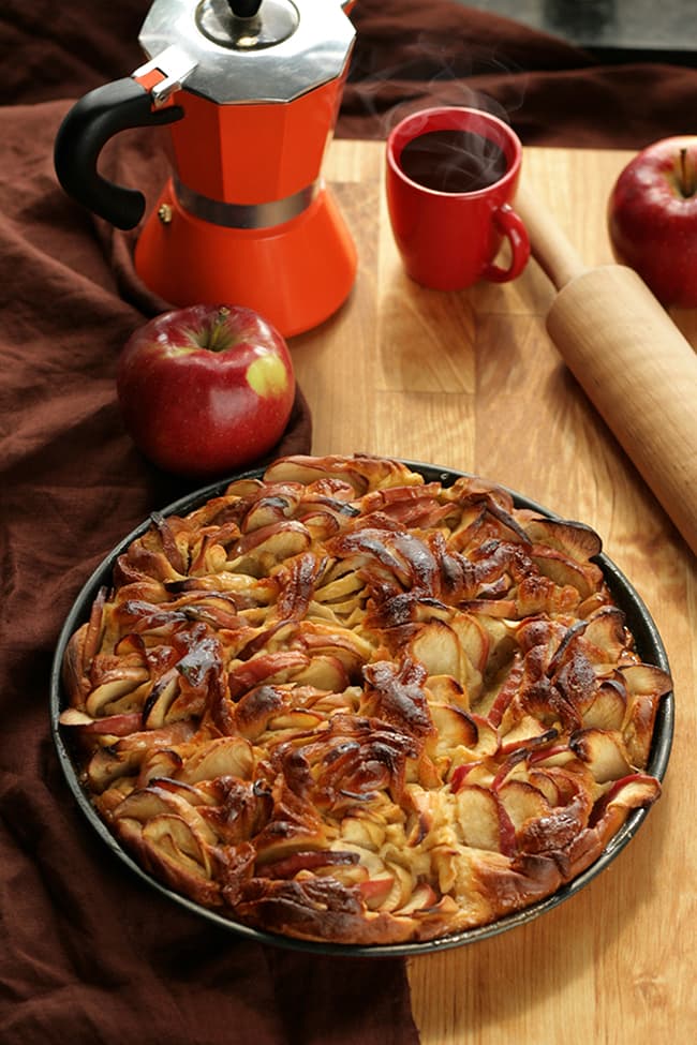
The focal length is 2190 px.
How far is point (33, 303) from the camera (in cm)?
115.8
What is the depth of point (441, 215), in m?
1.14
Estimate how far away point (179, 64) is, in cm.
102.3
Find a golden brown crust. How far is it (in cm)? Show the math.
Pixel: (362, 703)
Opposite edges: (67, 686), (654, 720)
Apparent span = √((654 − 67)² + (720 − 686)²) = 588 px
Physical span ≈ 25.1 cm
Distance = focal length × physical span / apparent span = 2190 × 25.1 / 588 = 93.5 cm
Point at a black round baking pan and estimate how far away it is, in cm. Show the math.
Pixel: (466, 937)
Opposite edges: (55, 727), (668, 757)
Apparent span = √((668 − 55)² + (757 − 727)²) = 614 px
Physical span ≈ 26.5 cm
Distance = focal length × physical span / apparent span = 2190 × 26.5 / 614 = 94.5 cm
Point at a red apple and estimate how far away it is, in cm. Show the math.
Pixel: (205, 388)
Opposite edges: (123, 416), (291, 360)
Apparent span = √((291 − 123)² + (416 − 360)²) = 177 px
Physical span ≈ 8.5 cm
Distance = focal length × physical span / apparent span = 2190 × 8.5 / 177 = 105.2 cm
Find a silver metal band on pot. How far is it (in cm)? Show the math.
Pixel: (245, 209)
Opposite edges: (181, 205), (307, 208)
Apparent span = √((307 − 181)² + (208 − 205)²) = 126 px
Physical span ≈ 6.3 cm
Distance = focal length × physical span / apparent span = 2190 × 6.3 / 126 = 109.5 cm
